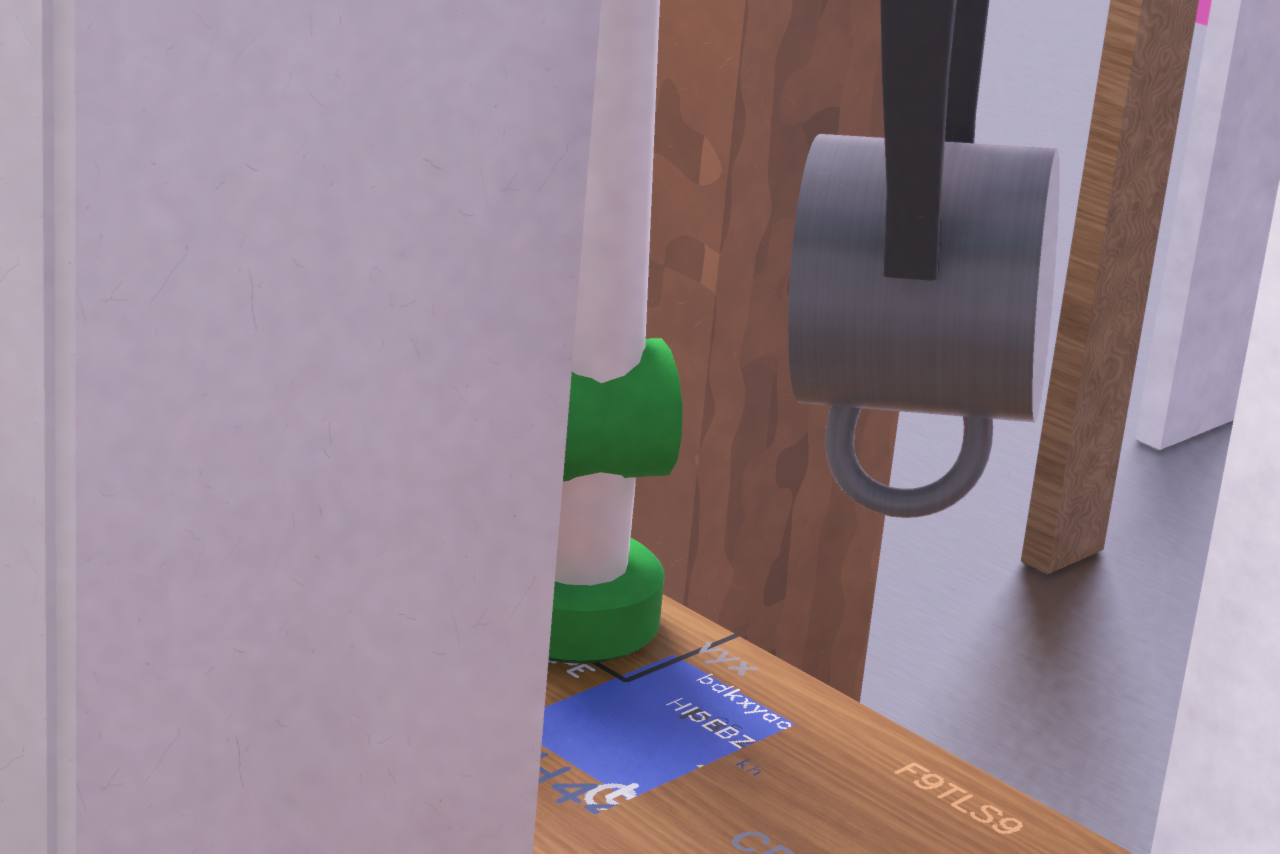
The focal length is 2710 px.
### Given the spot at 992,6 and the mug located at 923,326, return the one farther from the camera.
The spot at 992,6.

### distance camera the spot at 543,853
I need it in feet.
3.8 ft.

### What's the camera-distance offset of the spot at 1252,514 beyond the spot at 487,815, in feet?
5.3 ft.

